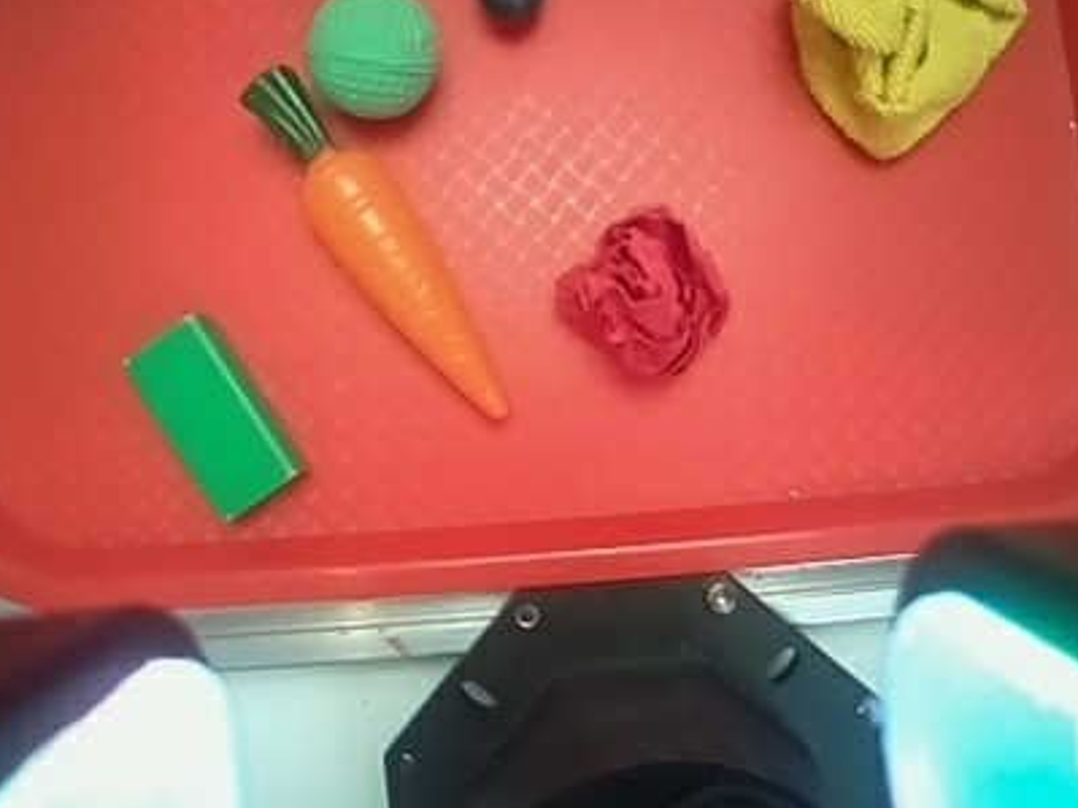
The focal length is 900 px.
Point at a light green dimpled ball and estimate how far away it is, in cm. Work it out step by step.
Pixel: (374, 49)
Edge pixels: (306, 52), (439, 52)
Span in the image = 439 - 306 = 133 px
Real span ~ 3.9 cm
Distance = focal length * real span / span in the image = 900 * 3.9 / 133 = 26.4 cm
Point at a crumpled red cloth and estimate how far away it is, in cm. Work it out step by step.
Pixel: (644, 293)
Edge pixels: (598, 247), (701, 350)
Span in the image = sqrt((701 - 598)**2 + (350 - 247)**2) = 146 px
Real span ~ 4.3 cm
Distance = focal length * real span / span in the image = 900 * 4.3 / 146 = 26.5 cm
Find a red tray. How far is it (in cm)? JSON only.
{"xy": [833, 468], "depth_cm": 28.3}
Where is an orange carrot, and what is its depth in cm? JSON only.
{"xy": [401, 266], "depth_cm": 26.8}
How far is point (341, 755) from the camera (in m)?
0.28
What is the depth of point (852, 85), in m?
0.27
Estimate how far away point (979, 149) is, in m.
0.29
